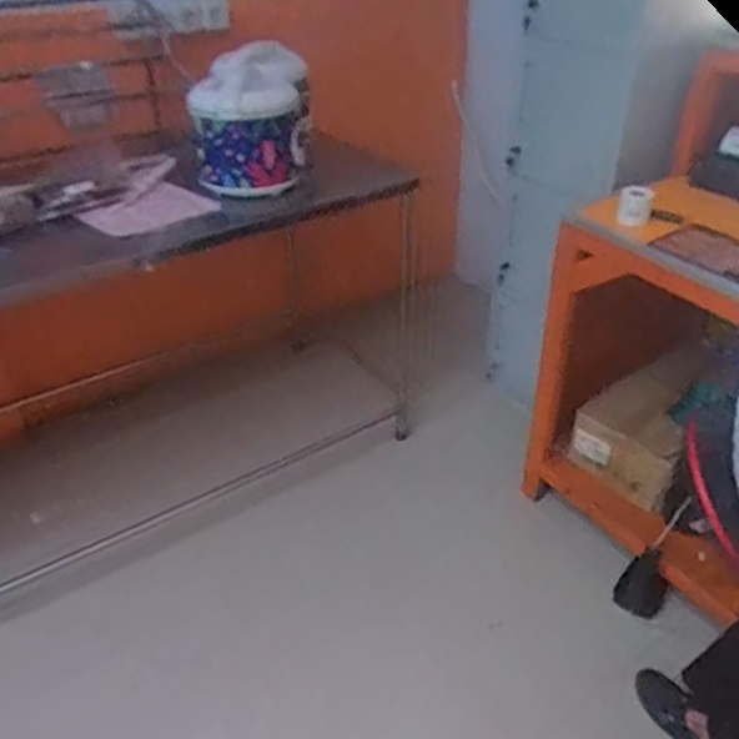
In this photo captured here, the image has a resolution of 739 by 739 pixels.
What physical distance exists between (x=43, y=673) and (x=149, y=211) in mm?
1293

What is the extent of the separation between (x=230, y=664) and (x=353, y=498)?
65.8cm

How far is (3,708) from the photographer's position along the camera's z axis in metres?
2.00

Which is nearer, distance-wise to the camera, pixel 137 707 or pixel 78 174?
pixel 78 174

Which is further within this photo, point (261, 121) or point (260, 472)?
point (260, 472)

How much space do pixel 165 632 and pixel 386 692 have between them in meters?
0.72

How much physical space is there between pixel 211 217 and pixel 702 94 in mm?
1284

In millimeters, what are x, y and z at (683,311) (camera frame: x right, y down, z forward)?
(786, -145, 1833)

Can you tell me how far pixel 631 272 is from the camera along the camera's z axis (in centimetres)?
176.5

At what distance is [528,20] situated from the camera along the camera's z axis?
2138mm

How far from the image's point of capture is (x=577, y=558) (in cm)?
207.3

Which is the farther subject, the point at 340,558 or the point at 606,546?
the point at 340,558

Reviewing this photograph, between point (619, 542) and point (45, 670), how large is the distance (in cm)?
161.0

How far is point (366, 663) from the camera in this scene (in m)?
2.38

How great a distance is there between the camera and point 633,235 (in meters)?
1.70

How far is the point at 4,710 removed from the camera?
2010 mm

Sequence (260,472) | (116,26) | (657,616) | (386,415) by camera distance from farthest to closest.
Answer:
(386,415) → (260,472) → (657,616) → (116,26)

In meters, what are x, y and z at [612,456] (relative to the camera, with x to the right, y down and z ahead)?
(0.671, 0.240, 2.022)

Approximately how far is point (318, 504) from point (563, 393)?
0.90 metres

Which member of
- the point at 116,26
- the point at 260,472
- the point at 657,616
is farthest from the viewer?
the point at 260,472

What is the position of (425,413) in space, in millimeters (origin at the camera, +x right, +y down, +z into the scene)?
(190, 152, 2507)

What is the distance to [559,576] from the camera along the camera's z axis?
2.09 meters

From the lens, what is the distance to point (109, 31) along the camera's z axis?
163.8cm
